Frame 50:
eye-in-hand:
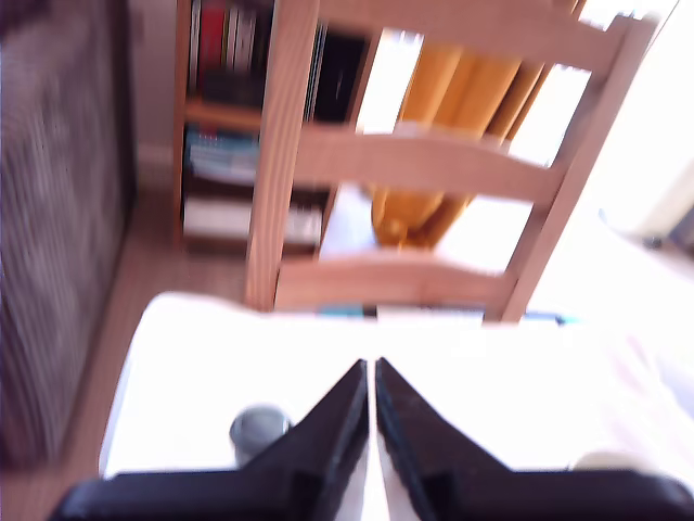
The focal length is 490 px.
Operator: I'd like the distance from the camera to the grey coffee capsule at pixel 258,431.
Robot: Around 0.297 m.
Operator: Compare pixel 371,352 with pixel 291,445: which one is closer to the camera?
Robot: Pixel 291,445.
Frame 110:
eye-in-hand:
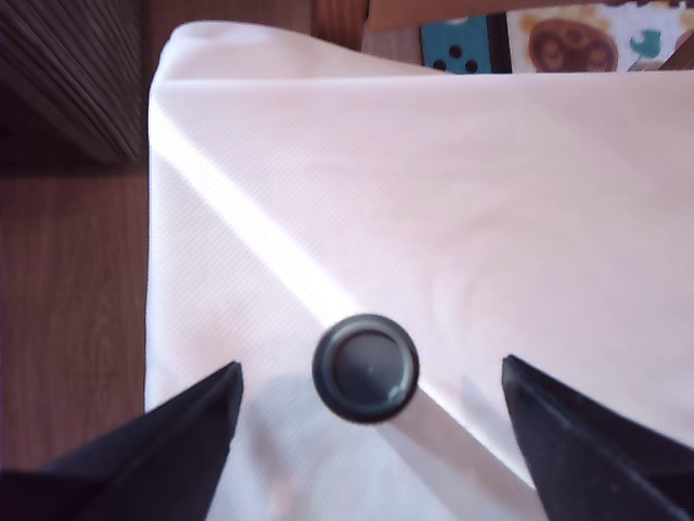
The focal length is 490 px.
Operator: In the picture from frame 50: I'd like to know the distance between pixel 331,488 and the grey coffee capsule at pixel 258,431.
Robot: Around 0.235 m.
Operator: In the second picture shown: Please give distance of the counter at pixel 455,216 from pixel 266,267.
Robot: Around 0.096 m.
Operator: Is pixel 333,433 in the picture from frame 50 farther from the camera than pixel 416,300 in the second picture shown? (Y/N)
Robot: N.
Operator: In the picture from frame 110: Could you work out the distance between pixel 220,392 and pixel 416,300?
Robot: Around 0.134 m.
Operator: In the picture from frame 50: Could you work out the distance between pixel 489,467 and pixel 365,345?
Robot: Around 0.354 m.
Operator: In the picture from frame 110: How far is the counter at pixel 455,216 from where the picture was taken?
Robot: Around 0.244 m.
